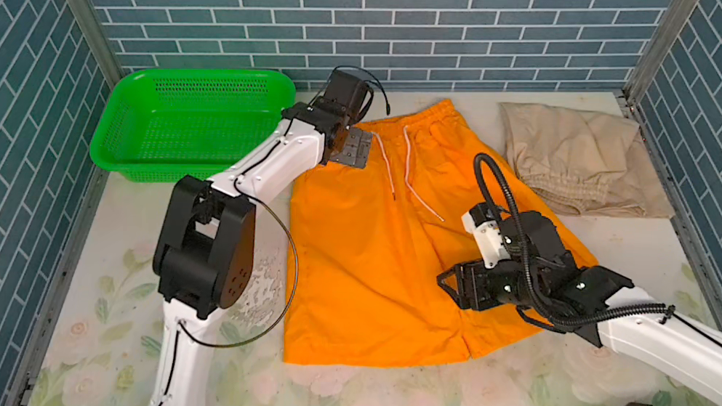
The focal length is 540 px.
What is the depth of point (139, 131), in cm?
116.1
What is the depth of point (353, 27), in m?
1.150
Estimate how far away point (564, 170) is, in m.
1.053
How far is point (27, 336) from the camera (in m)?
0.925
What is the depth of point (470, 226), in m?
0.794
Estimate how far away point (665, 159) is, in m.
1.180
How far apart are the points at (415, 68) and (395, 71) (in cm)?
5.0
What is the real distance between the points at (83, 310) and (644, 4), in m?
1.223
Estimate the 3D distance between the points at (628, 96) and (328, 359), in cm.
93.2
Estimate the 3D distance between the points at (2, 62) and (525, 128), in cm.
96.9
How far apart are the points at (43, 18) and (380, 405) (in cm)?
89.1
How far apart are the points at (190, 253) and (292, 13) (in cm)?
66.8
